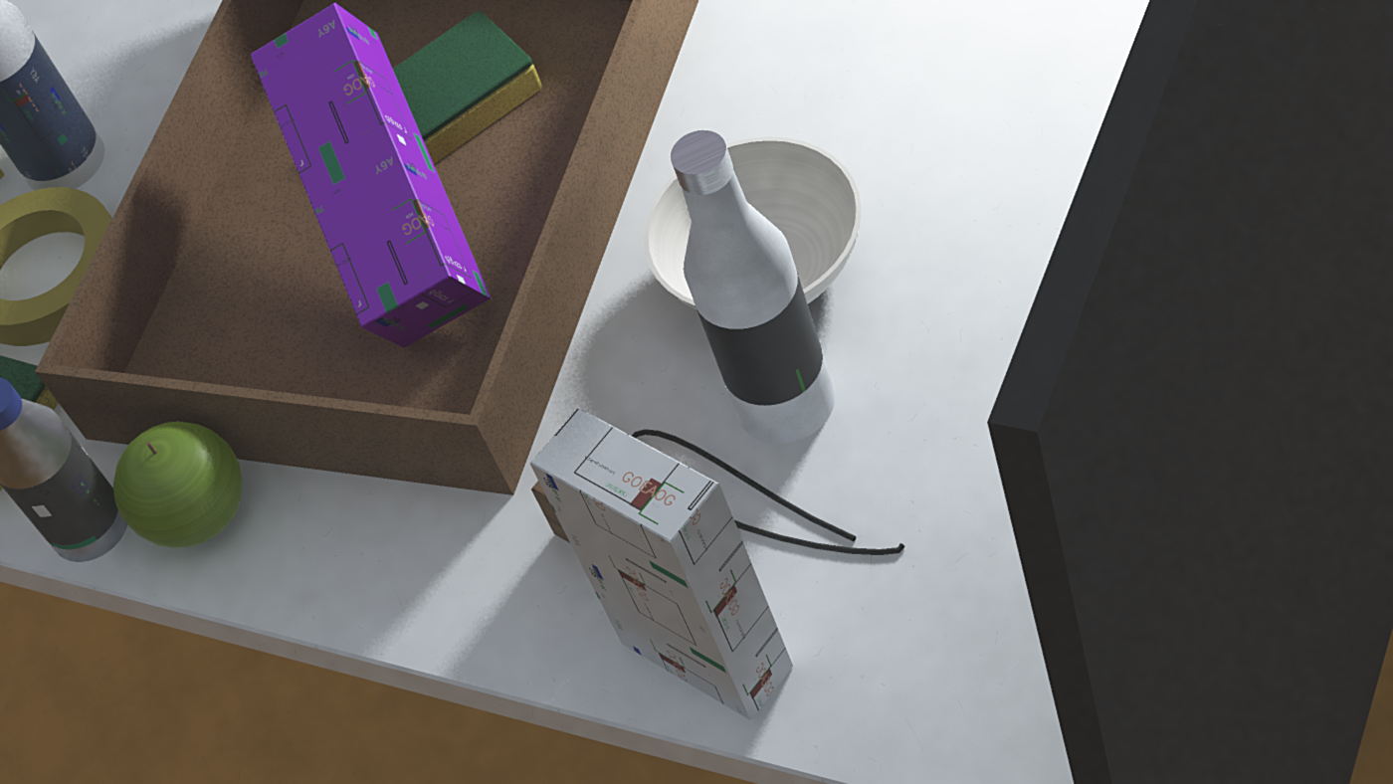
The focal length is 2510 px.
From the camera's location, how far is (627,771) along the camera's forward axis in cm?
215.2

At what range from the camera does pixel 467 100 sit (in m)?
1.651

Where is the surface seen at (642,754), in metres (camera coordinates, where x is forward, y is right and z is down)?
(2.158, -0.047, 0.311)

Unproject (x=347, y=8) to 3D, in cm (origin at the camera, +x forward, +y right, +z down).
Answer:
(177.3, -24.6, -27.1)

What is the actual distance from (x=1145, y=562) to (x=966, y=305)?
369 mm

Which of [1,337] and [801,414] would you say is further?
[1,337]

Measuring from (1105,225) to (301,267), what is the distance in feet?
2.526

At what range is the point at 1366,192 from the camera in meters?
1.540

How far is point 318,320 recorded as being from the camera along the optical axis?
161.1 cm

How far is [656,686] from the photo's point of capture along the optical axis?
140.2cm

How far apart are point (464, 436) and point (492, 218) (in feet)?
0.724

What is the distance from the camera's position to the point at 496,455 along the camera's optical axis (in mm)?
1470

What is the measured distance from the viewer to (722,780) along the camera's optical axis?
6.974ft

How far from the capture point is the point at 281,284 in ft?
5.371

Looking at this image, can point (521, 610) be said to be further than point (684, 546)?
Yes

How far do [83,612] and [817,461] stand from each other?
1.139 meters

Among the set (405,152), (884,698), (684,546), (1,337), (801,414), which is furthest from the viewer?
(1,337)
